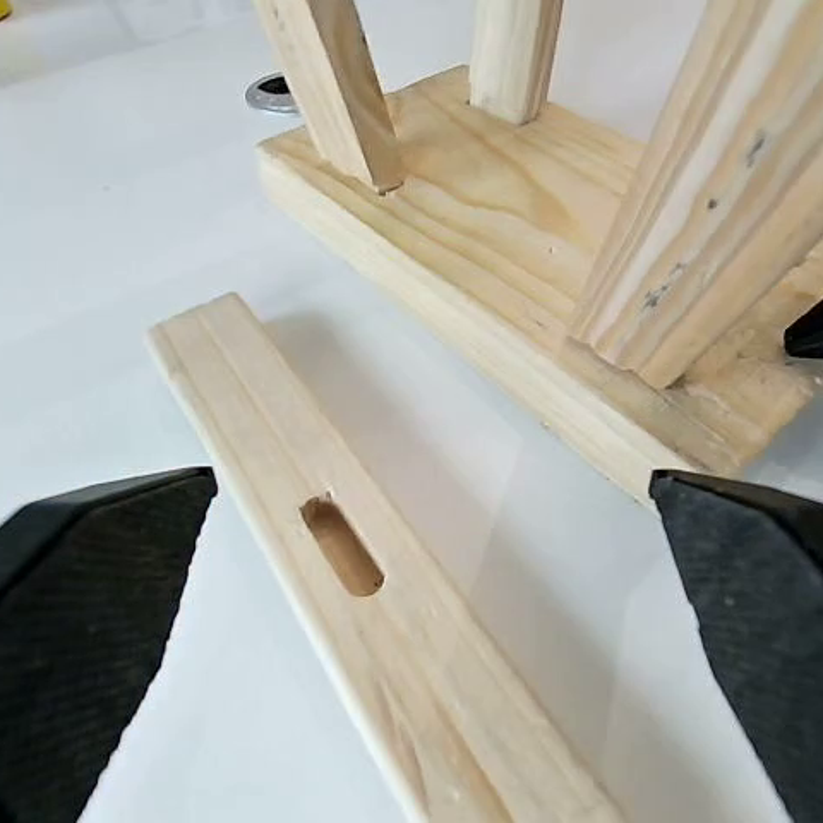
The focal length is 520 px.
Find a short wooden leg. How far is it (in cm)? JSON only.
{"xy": [515, 30], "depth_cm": 21.5}
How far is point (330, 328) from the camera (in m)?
0.22
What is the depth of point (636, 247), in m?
0.13
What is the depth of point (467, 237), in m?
0.20
